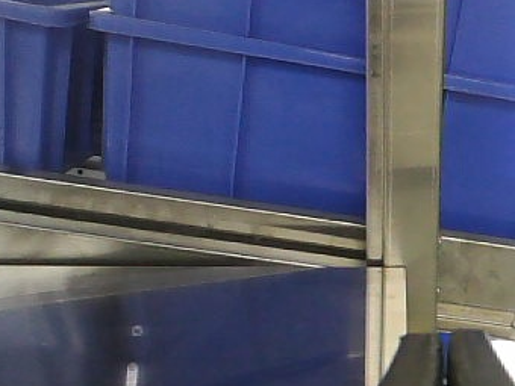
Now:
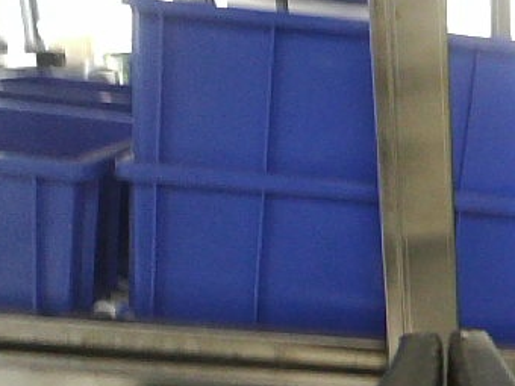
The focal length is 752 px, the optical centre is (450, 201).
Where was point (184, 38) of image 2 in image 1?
out of view
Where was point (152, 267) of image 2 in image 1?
[125, 129]
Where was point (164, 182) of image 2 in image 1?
[141, 37]
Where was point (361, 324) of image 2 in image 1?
[339, 204]
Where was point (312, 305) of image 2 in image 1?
[291, 180]
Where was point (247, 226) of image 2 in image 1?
[227, 93]
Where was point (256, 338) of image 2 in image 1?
[232, 207]
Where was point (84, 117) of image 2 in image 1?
out of view
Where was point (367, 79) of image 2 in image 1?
out of view
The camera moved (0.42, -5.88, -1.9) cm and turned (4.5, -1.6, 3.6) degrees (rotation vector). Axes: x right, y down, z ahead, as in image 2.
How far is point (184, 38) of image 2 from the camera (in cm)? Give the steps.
Same point in image 1: out of view, so can't triangulate
Depth by eye ≈ 71.8 cm
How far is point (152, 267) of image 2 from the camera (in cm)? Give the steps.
Same point in image 1: (125, 129)
Lens distortion: small
Corrected for the turn = (125, 129) rotated by (-4.5, 1.6, -3.6) degrees = (149, 208)
Disparity in y = 208 - 267 = -59 px
Pixels from centre = 208 - 201 = 7 px
Depth = (focal length × move down - pixels from centre × move ahead) / disparity = (752 × (-5.88) - 7 × (-1.9)) / (-59) = (-4421.76 - (-13.3)) / (-59) = -4408.46 / (-59) = 74.7 cm
